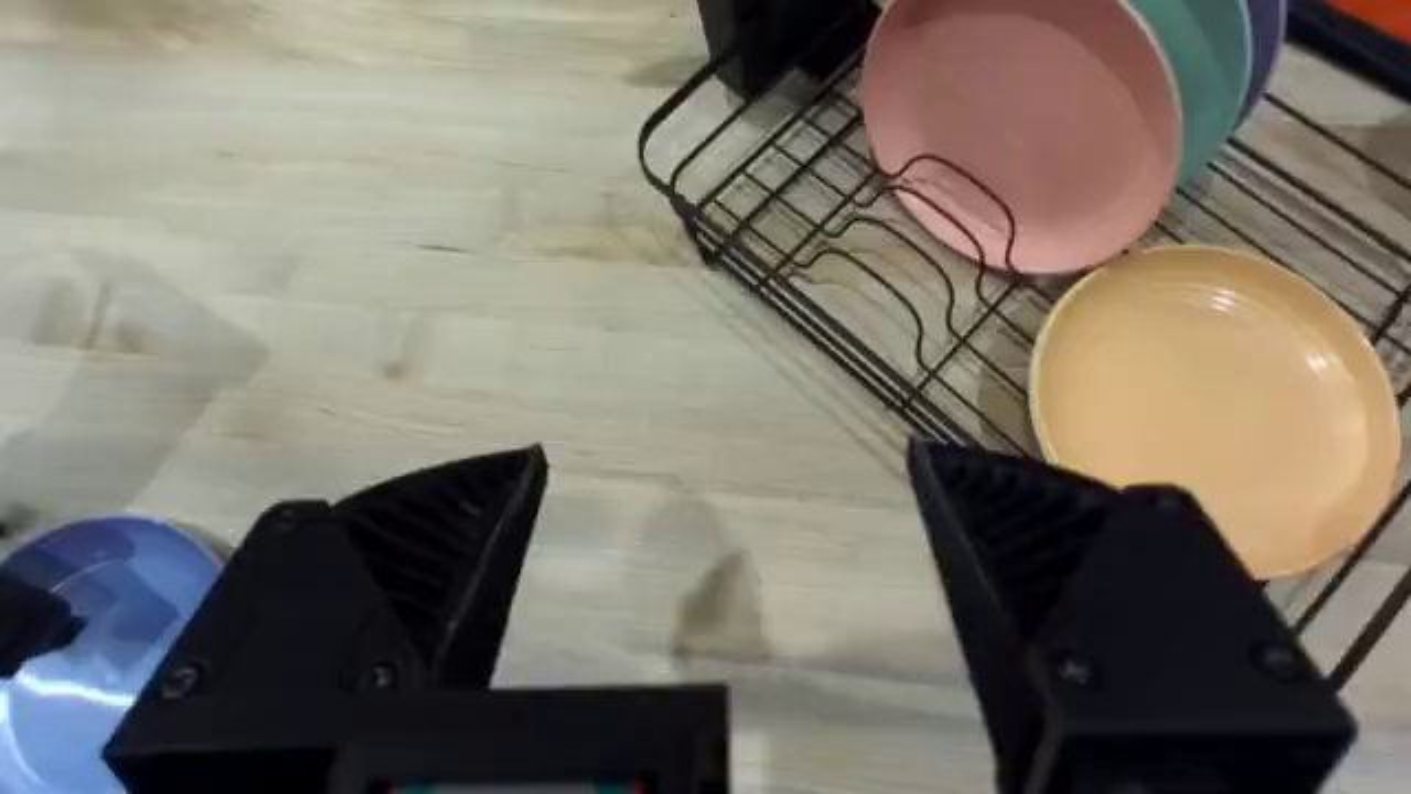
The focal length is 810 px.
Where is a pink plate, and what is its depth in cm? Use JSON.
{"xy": [1017, 87], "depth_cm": 41.6}
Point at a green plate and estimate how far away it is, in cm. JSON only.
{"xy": [1222, 40], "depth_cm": 36.8}
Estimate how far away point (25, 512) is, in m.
0.47
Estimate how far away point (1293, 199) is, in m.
0.49
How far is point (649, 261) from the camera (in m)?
0.50
